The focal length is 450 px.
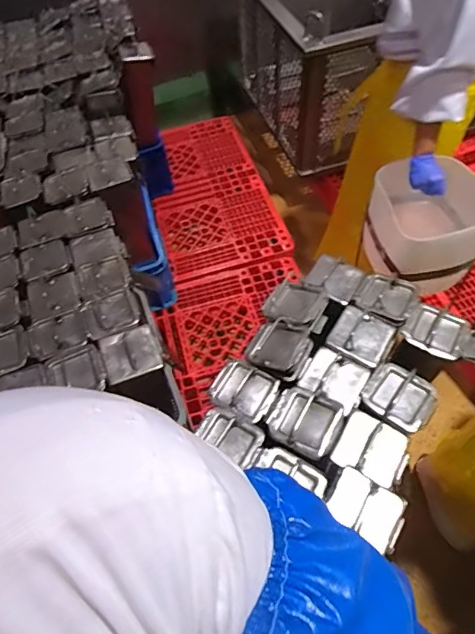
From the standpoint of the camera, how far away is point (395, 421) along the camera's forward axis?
78.9 cm

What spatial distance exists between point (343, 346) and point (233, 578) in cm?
70.4

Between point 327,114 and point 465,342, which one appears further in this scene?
point 327,114

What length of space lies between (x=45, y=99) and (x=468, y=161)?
5.984ft

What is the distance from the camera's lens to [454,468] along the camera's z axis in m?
1.166

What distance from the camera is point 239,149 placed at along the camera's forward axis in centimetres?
207.7

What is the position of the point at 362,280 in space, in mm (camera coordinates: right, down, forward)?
(266, -77, 950)

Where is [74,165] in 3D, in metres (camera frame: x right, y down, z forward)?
(-0.434, -0.402, 1.191)

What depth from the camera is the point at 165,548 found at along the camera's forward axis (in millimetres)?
175

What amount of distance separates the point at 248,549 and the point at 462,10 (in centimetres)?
110.8

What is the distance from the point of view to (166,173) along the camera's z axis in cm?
202.7

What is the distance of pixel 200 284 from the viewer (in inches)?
67.60

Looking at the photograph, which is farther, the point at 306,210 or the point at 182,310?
the point at 306,210

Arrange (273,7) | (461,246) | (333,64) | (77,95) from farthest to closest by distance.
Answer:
(273,7) > (333,64) > (77,95) > (461,246)

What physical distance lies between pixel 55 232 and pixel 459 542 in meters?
1.352

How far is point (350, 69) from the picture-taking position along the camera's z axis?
62.18 inches

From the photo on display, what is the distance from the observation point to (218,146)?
212.2 cm

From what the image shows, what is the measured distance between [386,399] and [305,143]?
1.291 m

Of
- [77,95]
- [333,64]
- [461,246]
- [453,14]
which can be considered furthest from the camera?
[333,64]

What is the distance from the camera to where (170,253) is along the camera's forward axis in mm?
1798

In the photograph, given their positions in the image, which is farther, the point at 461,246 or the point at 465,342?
the point at 461,246

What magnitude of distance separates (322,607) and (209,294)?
1485 millimetres

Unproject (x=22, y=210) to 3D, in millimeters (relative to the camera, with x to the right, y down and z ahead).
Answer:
(-556, -277, 1160)
